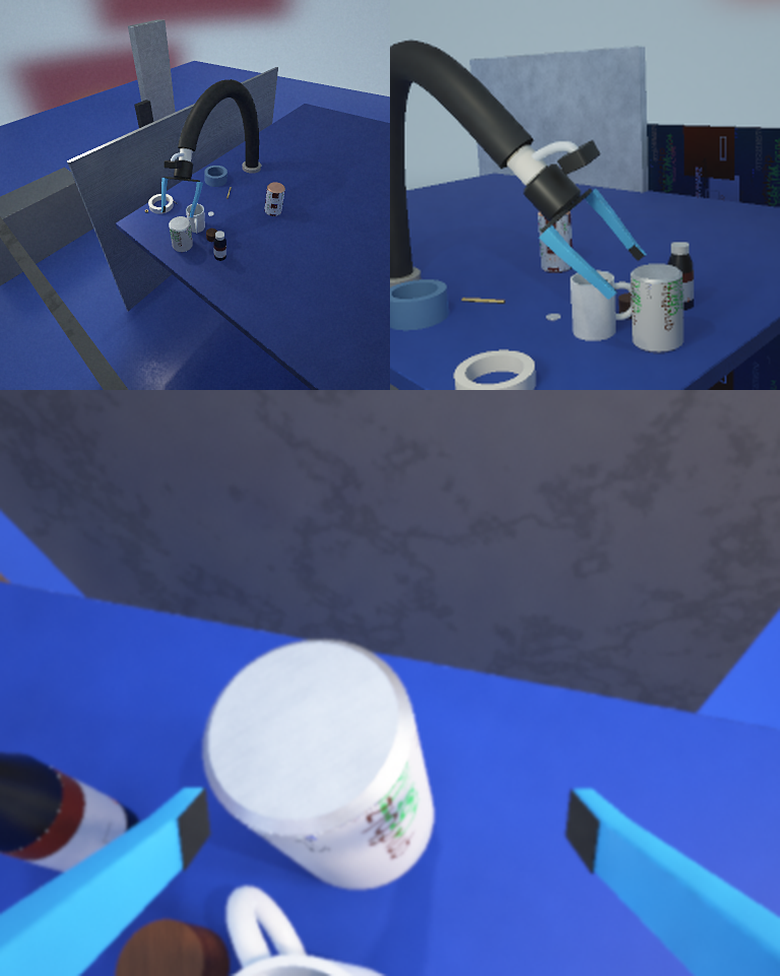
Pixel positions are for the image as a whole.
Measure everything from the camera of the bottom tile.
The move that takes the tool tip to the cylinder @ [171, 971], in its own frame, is 9.3 centimeters to the left, 9.6 centimeters down and 4.4 centimeters forward.
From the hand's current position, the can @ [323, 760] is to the left.
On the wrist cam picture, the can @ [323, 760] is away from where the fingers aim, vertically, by 1.1 centimeters up.
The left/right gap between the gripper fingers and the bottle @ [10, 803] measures 15.2 centimeters to the left.
